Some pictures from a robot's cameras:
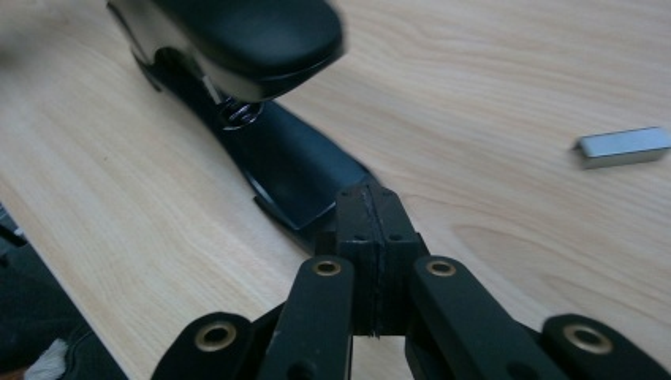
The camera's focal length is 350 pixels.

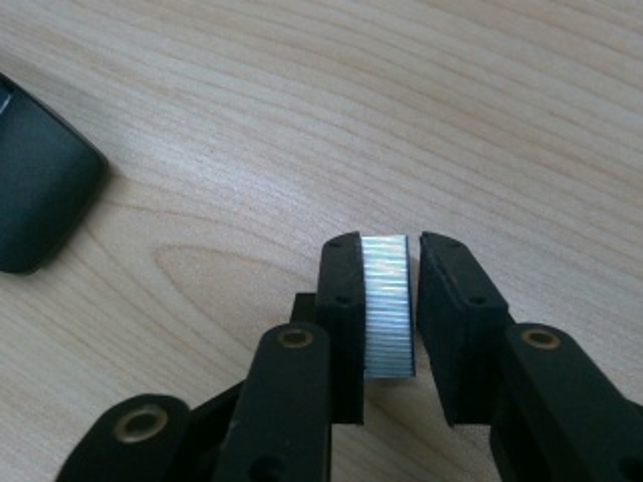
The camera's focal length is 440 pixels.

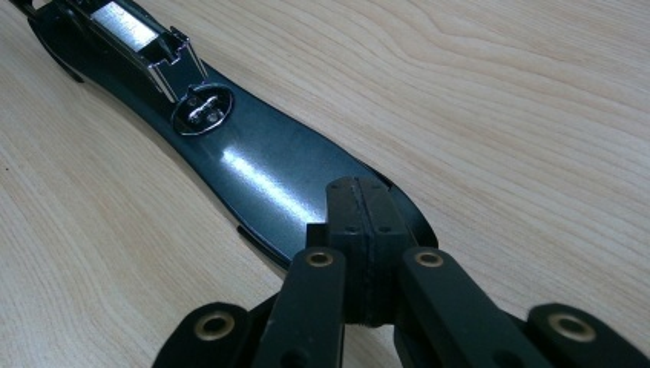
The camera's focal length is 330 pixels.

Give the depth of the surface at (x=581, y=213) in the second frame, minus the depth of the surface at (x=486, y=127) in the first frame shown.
-69 mm
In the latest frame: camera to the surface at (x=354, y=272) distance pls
75 mm
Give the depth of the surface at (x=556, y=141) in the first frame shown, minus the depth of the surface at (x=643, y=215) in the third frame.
50 mm
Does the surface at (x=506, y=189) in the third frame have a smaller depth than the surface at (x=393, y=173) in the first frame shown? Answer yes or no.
Yes
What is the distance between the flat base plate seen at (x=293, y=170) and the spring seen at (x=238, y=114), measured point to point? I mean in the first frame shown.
54 mm
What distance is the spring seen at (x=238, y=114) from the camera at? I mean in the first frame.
195 mm
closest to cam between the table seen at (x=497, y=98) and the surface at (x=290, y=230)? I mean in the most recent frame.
The surface at (x=290, y=230)
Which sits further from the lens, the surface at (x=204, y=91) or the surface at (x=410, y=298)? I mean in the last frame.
The surface at (x=204, y=91)
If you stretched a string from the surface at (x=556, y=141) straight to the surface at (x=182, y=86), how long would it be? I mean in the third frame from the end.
216 mm
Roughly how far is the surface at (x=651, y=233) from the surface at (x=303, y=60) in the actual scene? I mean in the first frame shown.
157 mm
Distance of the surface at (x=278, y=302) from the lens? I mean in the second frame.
118 mm
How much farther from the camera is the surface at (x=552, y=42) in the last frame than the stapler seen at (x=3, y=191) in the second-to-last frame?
46 mm
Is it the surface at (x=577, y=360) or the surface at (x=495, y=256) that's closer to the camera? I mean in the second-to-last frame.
The surface at (x=577, y=360)
